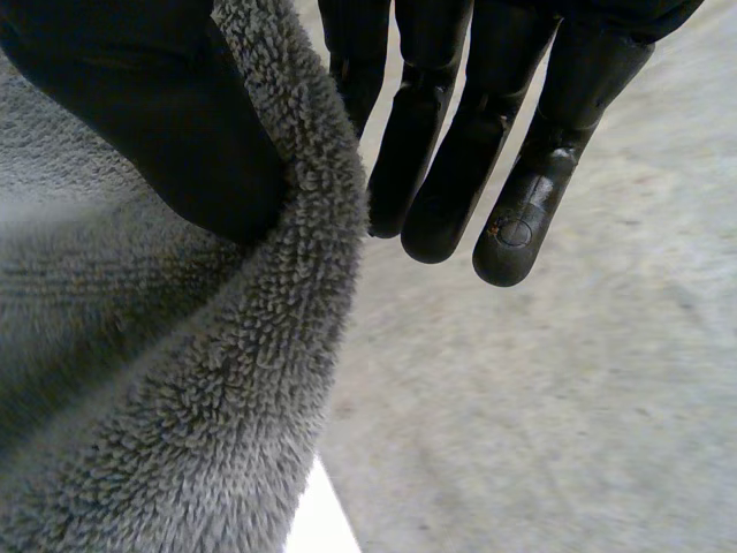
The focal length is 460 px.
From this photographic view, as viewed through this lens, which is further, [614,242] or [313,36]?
[313,36]

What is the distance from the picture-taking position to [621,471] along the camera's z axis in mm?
574

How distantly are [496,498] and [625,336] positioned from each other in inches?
11.02

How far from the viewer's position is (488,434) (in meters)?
0.639

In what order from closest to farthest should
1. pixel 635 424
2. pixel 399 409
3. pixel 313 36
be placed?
pixel 635 424 < pixel 399 409 < pixel 313 36

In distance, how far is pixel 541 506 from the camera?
0.601 metres

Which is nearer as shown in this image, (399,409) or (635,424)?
(635,424)

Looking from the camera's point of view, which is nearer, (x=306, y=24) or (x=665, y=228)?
(x=665, y=228)

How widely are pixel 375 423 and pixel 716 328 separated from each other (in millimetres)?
474

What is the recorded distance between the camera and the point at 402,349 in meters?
0.703

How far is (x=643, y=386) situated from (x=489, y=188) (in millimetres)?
342

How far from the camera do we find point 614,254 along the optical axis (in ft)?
2.020

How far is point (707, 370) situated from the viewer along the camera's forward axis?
21.96 inches

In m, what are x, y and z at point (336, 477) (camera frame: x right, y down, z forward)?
(-0.043, 0.321, 0.710)

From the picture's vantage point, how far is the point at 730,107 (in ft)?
1.941

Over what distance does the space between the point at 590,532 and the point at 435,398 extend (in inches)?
10.04

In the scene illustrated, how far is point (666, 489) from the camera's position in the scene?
0.554 metres

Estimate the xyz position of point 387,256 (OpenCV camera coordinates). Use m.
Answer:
(0.037, -0.027, 0.736)

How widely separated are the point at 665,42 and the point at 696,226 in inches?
10.59

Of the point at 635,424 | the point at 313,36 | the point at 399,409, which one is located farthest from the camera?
the point at 313,36

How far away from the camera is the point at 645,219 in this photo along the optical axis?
0.609 m

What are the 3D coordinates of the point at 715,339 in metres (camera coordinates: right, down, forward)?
(0.437, 0.083, 0.559)

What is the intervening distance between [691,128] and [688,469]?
1.445 ft
